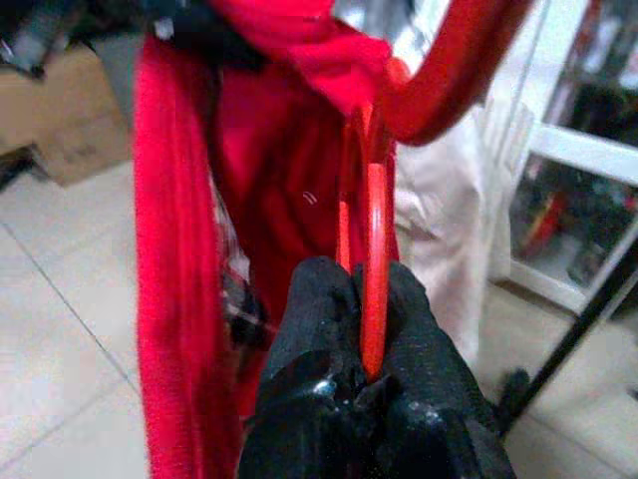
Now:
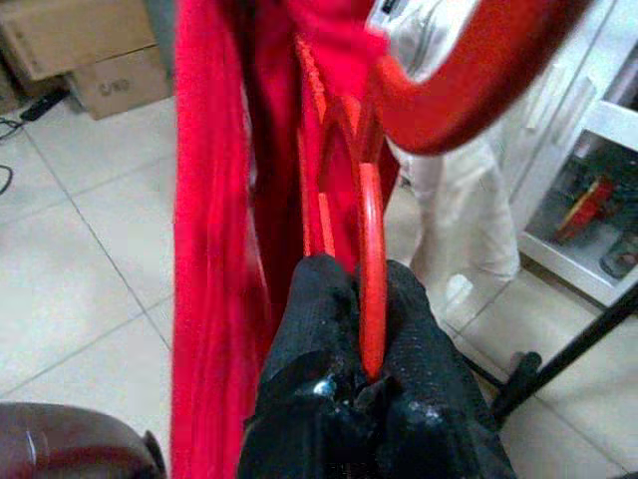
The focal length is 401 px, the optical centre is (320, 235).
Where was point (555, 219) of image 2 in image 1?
[521, 236]
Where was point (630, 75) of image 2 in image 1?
[561, 99]
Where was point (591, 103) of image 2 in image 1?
[533, 127]
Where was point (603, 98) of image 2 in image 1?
[542, 121]
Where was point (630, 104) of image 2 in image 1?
[566, 124]
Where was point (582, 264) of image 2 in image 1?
[550, 276]
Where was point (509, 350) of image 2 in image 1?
[498, 368]
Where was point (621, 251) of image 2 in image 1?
[584, 259]
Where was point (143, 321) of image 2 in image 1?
[124, 387]
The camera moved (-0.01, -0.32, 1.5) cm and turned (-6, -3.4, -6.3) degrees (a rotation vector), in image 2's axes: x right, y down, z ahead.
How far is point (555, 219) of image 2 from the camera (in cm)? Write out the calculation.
Match in image 1: (521, 236)
Lens distortion: small
Corrected for the turn = (521, 236) rotated by (6, 3.4, 6.3) degrees = (553, 218)
Parallax in x = 553 - 555 = -2 px, too small to triangulate
Depth by eye ~ 94.3 cm
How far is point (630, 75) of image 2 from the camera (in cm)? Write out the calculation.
Match in image 1: (561, 99)
Lens distortion: small
Corrected for the turn = (561, 99) rotated by (6, 3.4, 6.3) degrees = (622, 75)
Parallax in x = 622 - 630 = -8 px, too small to triangulate
Depth by eye ~ 68.4 cm
